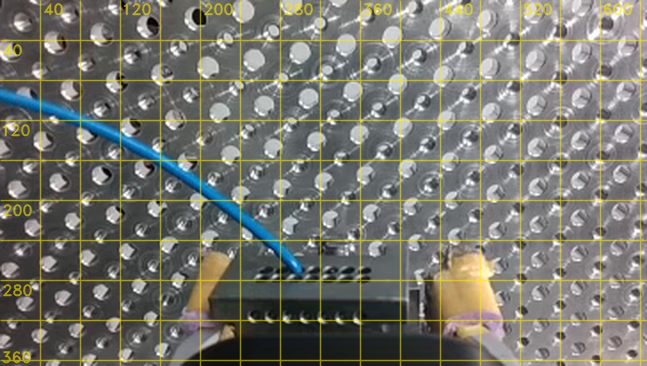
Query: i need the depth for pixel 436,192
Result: about 10.1 inches
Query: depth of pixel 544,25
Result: about 9.0 inches
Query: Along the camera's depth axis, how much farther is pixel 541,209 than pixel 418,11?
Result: about 1.4 inches
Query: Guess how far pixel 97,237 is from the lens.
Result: about 10.3 inches
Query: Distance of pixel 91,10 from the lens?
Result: about 8.8 inches
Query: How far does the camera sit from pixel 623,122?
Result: about 9.7 inches
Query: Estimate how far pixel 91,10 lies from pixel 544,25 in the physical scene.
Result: about 7.5 inches
